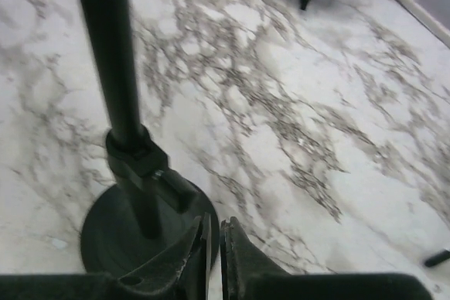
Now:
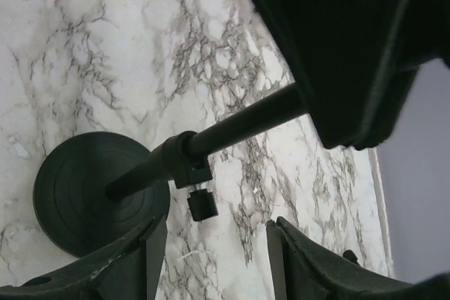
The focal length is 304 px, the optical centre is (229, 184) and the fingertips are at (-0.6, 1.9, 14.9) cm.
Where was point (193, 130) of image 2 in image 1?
[200, 127]
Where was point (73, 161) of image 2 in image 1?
[100, 224]
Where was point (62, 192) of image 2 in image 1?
[105, 258]
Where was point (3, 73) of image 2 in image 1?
[13, 190]
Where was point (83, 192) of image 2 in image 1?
[123, 247]
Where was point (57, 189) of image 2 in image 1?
[100, 258]
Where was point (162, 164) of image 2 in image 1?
[118, 176]
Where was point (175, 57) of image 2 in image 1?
[145, 77]
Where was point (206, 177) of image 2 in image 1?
[159, 159]
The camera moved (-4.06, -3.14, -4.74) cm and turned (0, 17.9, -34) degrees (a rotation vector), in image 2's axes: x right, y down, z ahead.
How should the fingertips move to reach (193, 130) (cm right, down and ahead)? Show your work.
Match in image 1: (200, 127)
Lens distortion: small
Without the rotation = (200, 127) rotated by (0, -17.9, 34) degrees = (145, 88)
Disparity in x = 145 - 193 = -48 px
Pixels from centre = 145 - 229 = -84 px
Depth = (focal length · move right - pixels from centre · move ahead) / disparity = (304 · (-4.06) - (-84) · (-4.74)) / (-48) = (-1234.24 - 398.16) / (-48) = -1632.4 / (-48) = 34.0 cm
Right of the camera = (x - centre x) · depth / focal length = (193 - 229) · 34.0 / 304 = -4.0 cm
Down from the camera = (y - centre y) · depth / focal length = (130 - 184) · 34.0 / 304 = -6.0 cm
Offset = (right, down, depth) - fingertips = (-4.0, -6.0, 34.0) - (-0.6, 1.9, 14.9) = (-3.4, -7.9, 19.1) cm
Between the fingers? no
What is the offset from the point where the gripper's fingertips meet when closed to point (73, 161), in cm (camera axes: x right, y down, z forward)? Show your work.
Match in image 1: (100, 224)
Lens distortion: small
Without the rotation = (100, 224) rotated by (0, -17.9, 34) degrees = (-29, 105)
Disparity in x = -29 - 73 = -102 px
Pixels from centre = -29 - 229 = -258 px
Depth = (focal length · move right - pixels from centre · move ahead) / disparity = (304 · (-4.06) - (-258) · (-4.74)) / (-102) = (-1234.24 - 1222.92) / (-102) = -2457.16 / (-102) = 24.1 cm
Right of the camera ≈ -12.6 cm
Down from the camera ≈ -1.9 cm
Offset = (right, down, depth) - fingertips = (-12.6, -1.9, 24.1) - (-0.6, 1.9, 14.9) = (-12.0, -3.8, 9.2) cm
Between the fingers? no
